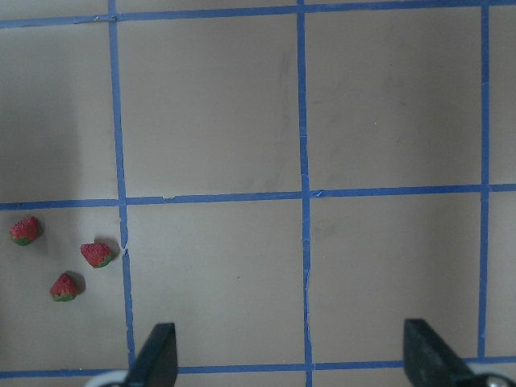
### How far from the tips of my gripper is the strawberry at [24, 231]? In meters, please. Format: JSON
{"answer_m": 0.450}

